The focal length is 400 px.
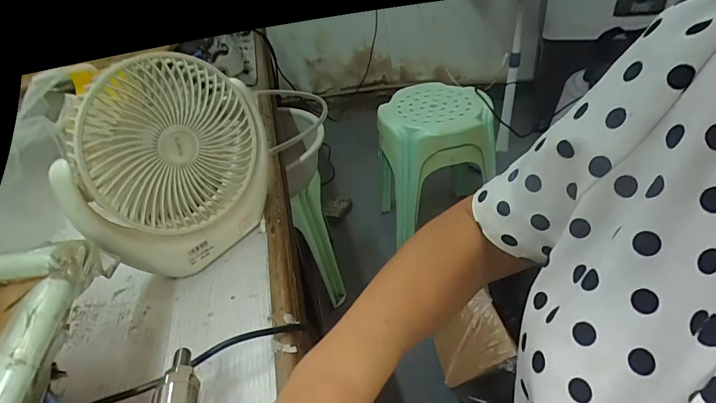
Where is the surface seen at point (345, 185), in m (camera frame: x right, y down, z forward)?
(-0.046, -0.061, 1.525)

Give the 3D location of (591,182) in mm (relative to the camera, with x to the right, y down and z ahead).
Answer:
(125, -10, 216)

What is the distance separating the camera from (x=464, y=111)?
3.232ft

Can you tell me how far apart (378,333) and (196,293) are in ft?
0.863

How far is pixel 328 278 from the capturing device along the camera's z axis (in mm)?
1208

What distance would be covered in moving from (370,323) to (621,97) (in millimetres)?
181

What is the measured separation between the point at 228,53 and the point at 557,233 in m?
0.741

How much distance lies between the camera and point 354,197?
1484mm

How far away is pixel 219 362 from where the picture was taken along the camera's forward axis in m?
0.350

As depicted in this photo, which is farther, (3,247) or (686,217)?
(3,247)

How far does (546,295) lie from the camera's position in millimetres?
244

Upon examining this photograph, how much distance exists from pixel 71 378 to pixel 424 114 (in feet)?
2.892

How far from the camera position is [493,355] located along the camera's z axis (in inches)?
29.58

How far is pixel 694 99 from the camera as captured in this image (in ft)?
0.609

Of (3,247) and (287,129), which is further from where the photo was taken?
(287,129)

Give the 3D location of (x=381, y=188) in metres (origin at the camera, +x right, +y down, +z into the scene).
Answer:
(0.083, -0.046, 1.454)

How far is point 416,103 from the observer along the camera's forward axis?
1.053 meters

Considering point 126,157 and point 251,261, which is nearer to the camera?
point 126,157

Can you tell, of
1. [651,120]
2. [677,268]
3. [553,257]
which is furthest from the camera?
[553,257]

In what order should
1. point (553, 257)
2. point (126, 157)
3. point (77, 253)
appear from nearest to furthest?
point (553, 257) < point (77, 253) < point (126, 157)

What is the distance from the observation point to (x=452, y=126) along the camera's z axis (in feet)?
3.149

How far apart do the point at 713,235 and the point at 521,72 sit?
1216 millimetres

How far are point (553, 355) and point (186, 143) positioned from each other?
1.148ft
